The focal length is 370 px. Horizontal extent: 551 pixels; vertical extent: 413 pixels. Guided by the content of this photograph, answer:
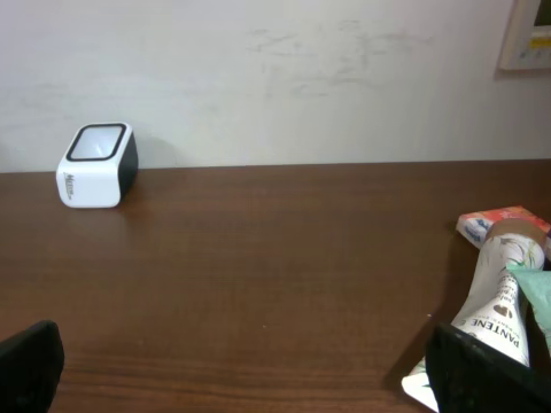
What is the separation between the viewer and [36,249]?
425mm

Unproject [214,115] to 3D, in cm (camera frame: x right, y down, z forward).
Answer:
(-10.0, -14.7, 59.3)

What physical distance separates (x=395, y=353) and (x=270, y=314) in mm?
106

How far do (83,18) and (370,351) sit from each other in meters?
0.57

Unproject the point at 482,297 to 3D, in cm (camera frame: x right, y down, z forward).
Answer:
(16.4, 7.3, 31.1)

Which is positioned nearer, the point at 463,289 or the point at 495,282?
the point at 495,282

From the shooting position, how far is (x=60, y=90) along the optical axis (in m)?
0.57

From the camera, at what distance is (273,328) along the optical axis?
12.67 inches

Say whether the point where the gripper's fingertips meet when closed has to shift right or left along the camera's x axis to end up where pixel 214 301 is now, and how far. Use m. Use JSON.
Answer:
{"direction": "left", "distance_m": 0.050}

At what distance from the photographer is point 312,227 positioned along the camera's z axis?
46.1 cm

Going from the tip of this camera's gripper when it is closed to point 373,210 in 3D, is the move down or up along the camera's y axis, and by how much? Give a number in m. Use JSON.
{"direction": "up", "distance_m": 0.029}

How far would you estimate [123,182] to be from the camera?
521 millimetres

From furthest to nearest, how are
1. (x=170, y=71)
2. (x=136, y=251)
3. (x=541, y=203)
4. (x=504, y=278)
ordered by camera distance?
(x=170, y=71) > (x=541, y=203) > (x=136, y=251) > (x=504, y=278)

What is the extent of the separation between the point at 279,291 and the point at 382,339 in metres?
0.10

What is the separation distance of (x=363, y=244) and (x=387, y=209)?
0.09 meters

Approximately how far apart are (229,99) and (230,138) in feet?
0.21

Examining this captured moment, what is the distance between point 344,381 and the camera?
0.28 m

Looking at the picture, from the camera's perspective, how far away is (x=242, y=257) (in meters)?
0.41

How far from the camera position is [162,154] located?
2.041ft

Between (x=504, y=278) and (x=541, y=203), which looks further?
(x=541, y=203)

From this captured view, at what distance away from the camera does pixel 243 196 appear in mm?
533

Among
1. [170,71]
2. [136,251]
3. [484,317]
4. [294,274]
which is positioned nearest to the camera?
[484,317]

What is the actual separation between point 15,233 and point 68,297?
17.6 cm

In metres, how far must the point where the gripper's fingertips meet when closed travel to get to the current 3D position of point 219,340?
0.23

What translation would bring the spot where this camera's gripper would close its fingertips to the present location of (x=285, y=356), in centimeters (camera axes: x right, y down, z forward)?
(1.6, 8.4, 20.3)

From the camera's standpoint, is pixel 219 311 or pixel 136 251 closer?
pixel 219 311

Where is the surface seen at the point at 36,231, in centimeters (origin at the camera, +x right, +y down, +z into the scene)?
(-31.4, 3.2, 46.0)
